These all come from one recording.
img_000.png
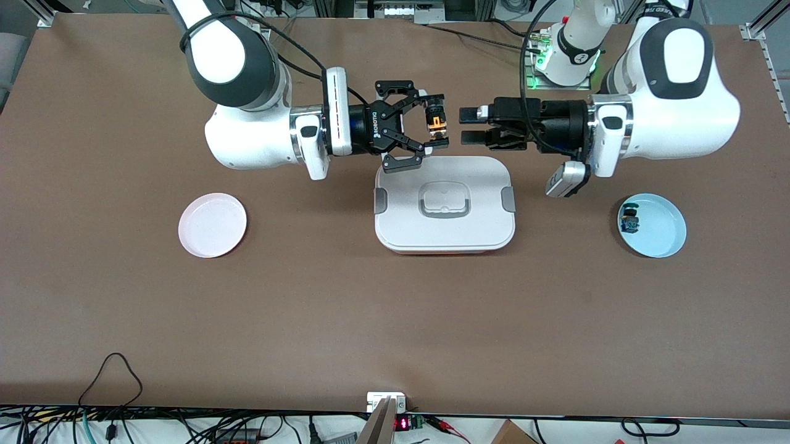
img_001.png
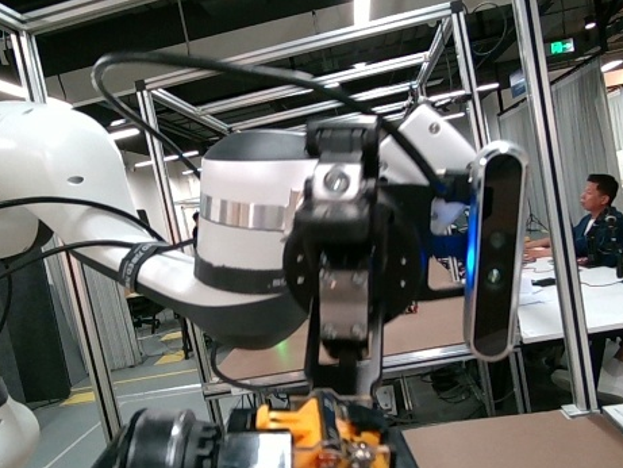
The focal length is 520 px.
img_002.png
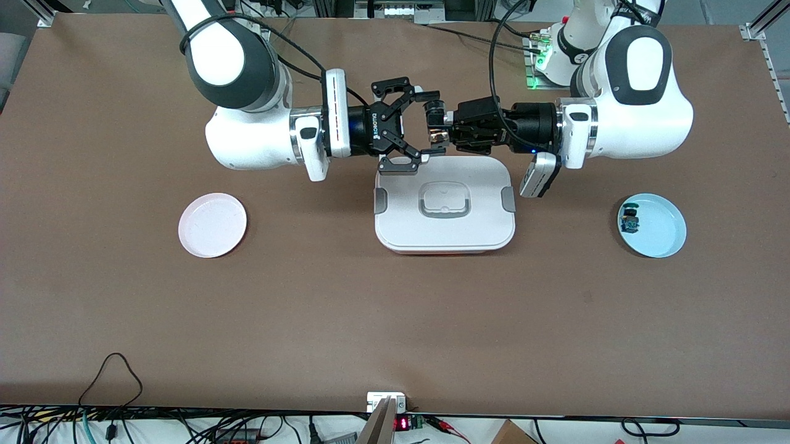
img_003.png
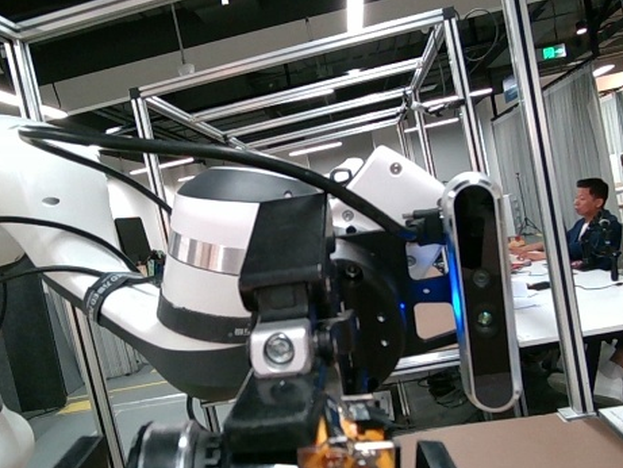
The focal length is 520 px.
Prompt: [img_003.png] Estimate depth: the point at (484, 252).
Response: 228 millimetres.

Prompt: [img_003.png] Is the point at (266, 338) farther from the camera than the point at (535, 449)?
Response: Nope.

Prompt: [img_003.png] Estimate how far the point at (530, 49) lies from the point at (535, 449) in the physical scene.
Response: 850 millimetres.

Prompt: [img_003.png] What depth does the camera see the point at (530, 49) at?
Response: 1147 millimetres.

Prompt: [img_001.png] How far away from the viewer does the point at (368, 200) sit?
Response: 234 millimetres.

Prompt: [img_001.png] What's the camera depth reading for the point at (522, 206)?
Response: 257 millimetres.

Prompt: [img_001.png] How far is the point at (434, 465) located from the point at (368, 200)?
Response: 1005 millimetres.

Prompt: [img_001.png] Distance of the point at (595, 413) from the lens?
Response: 1171 millimetres.

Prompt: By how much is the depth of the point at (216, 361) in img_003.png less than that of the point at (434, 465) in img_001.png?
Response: 782 millimetres.

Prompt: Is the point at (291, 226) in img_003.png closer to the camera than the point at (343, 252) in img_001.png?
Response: Yep.

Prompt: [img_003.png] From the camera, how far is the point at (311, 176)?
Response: 232 millimetres.

